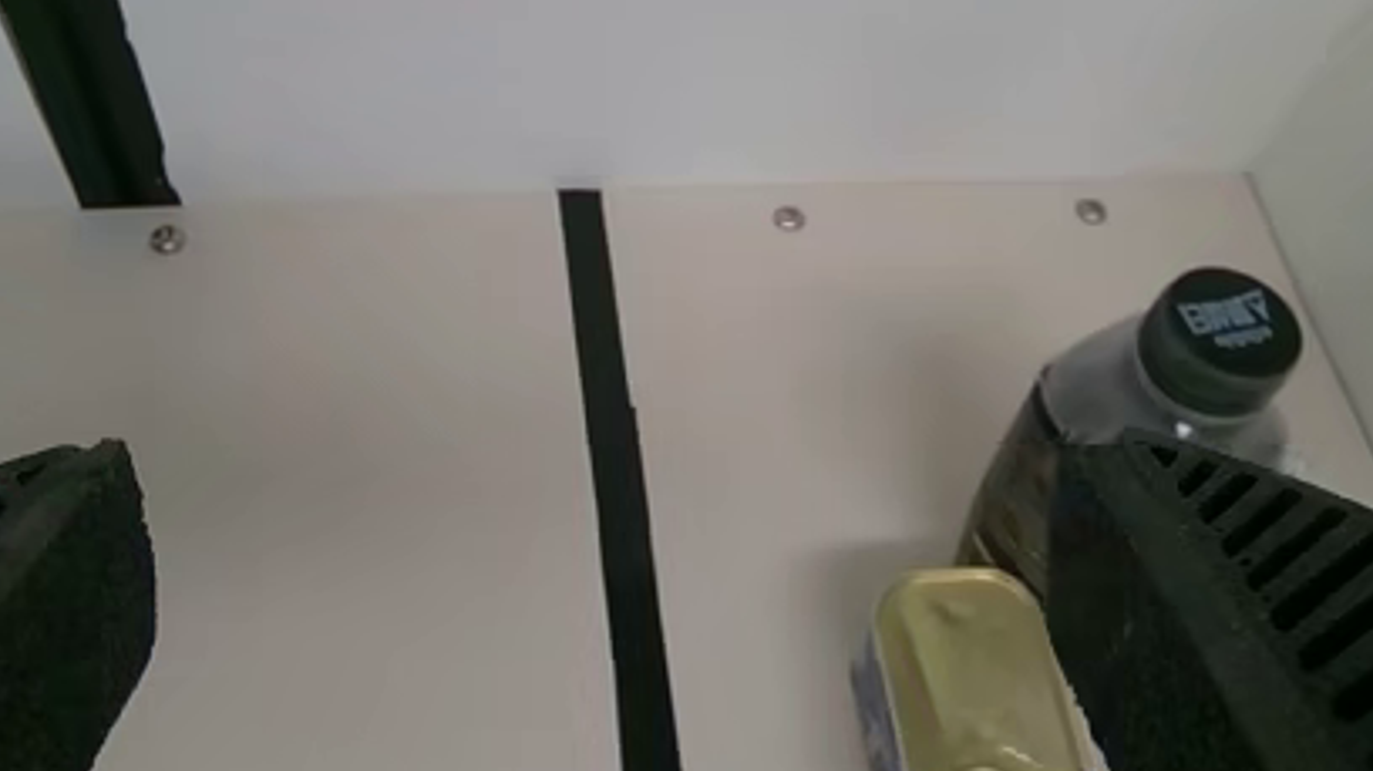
Prompt: Let's figure out how wide the black cap at <1219, 338> is. [mm] No need to be exact. Format: JSON
Response: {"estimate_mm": 38}

